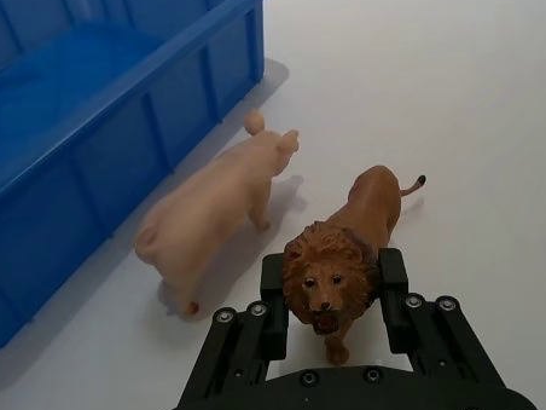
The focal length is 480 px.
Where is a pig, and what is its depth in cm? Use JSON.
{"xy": [219, 207], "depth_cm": 19.3}
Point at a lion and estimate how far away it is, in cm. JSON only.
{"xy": [358, 220], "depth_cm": 17.6}
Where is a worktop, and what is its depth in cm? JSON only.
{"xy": [515, 98], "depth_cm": 33.1}
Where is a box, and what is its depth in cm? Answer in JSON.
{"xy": [117, 140], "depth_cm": 20.9}
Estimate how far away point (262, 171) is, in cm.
21.6
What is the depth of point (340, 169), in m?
0.27
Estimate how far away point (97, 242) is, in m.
0.22
